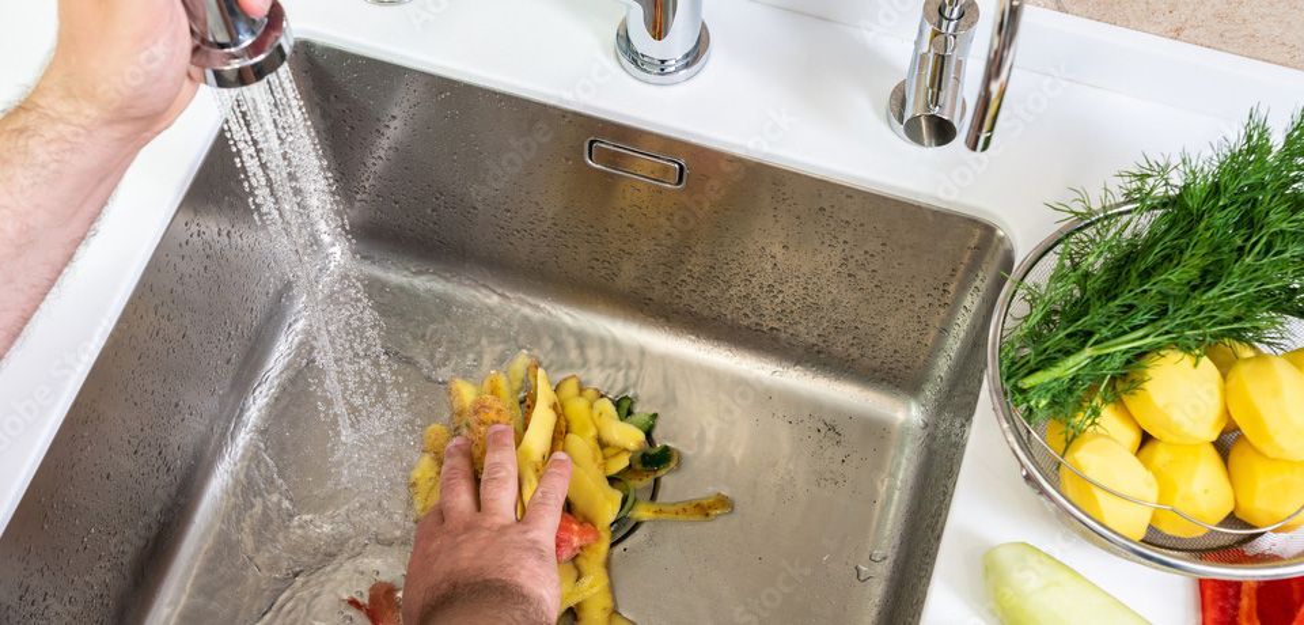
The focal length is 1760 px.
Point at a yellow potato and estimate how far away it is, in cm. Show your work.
Pixel: (1113, 477)
Endpoints: (1073, 442), (1145, 529)
Size in the image = sqrt((1145 - 1073)**2 + (529 - 442)**2) = 113 px
Real size ~ 5.9 cm
Depth = focal length * real size / size in the image = 1760 * 5.9 / 113 = 91.9 cm
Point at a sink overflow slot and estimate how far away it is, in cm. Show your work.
Pixel: (636, 163)
Endpoints: (584, 150), (687, 178)
Size in the image = sqrt((687 - 584)**2 + (178 - 150)**2) = 107 px
Real size ~ 7.0 cm
Depth = focal length * real size / size in the image = 1760 * 7.0 / 107 = 115.1 cm
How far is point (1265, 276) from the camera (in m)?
0.949
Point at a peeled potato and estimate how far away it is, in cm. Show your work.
Pixel: (1178, 398)
Endpoints: (1134, 372), (1223, 425)
Size in the image = sqrt((1223 - 1134)**2 + (425 - 372)**2) = 104 px
Real size ~ 5.4 cm
Depth = focal length * real size / size in the image = 1760 * 5.4 / 104 = 91.4 cm
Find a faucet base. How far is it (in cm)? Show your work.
Pixel: (662, 65)
Endpoints: (616, 57), (705, 61)
Size in the image = sqrt((705 - 616)**2 + (61 - 57)**2) = 89 px
Real size ~ 5.7 cm
Depth = focal length * real size / size in the image = 1760 * 5.7 / 89 = 112.7 cm
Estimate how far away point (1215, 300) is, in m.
0.944
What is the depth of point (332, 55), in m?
1.151
